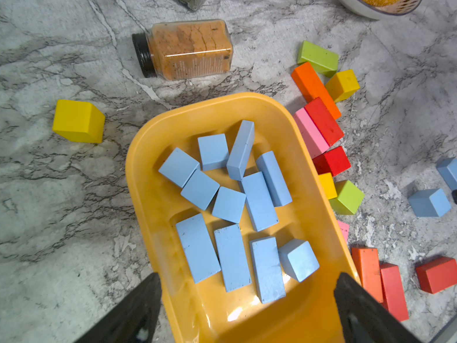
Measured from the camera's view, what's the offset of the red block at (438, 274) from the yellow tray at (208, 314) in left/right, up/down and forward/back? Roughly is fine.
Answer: 300 mm right, then 10 mm up, then 60 mm forward
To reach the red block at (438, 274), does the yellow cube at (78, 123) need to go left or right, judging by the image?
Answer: Right
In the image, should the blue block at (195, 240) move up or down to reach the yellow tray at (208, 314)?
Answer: Down
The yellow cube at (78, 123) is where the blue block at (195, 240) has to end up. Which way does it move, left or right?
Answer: Left
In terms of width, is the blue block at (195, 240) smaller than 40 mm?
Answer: Yes
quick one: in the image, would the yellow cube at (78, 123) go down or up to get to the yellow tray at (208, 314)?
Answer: Down
